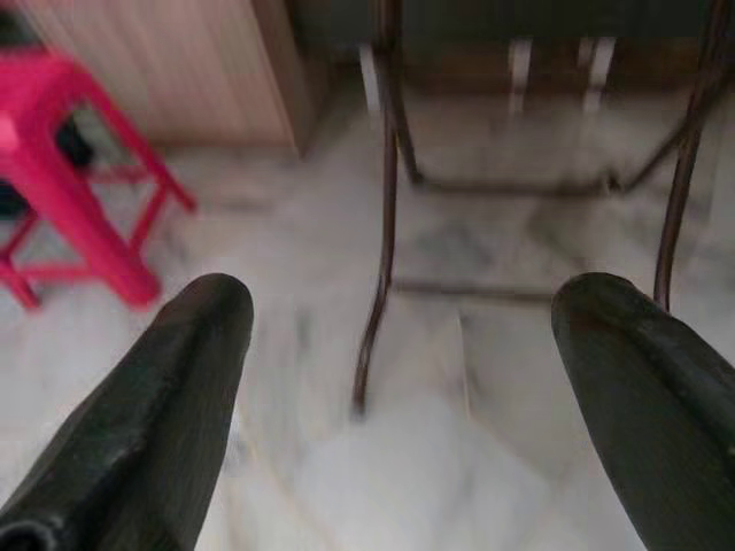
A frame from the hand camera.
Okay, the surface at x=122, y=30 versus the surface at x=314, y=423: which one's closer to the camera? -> the surface at x=314, y=423
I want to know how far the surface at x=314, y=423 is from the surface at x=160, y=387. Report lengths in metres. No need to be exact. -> 0.75 m
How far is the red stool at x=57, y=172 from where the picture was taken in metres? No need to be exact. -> 0.80 m
